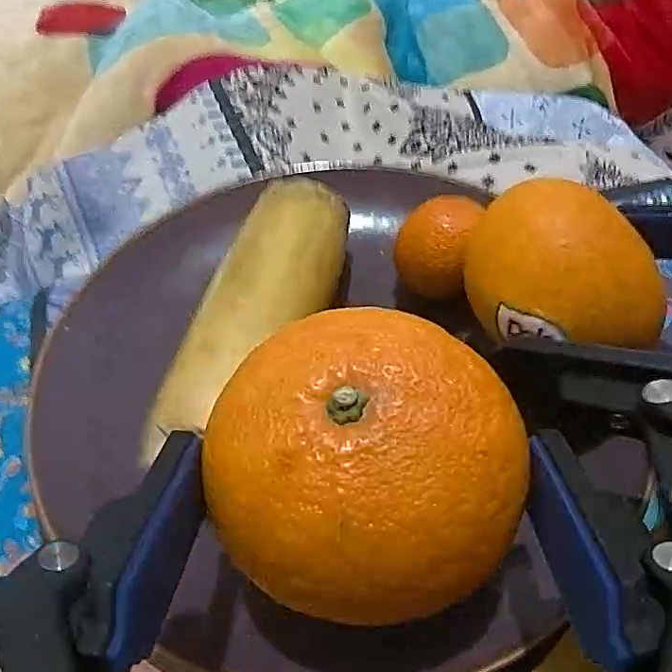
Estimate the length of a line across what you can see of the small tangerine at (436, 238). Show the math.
Actual size ≈ 3.5 cm
Endpoints: (419, 296), (450, 194)
Size in pixels = √((450 − 419)² + (296 − 194)²) = 107 px
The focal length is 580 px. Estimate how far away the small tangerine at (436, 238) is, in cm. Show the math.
Depth = focal length × actual size / size in pixels = 580 × 3.5 / 107 = 19.0 cm
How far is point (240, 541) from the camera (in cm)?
9.3
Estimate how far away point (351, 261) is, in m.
0.216
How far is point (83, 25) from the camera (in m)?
0.430
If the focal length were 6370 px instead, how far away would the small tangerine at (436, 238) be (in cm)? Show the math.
Depth = focal length × actual size / size in pixels = 6370 × 3.5 / 107 = 208.4 cm
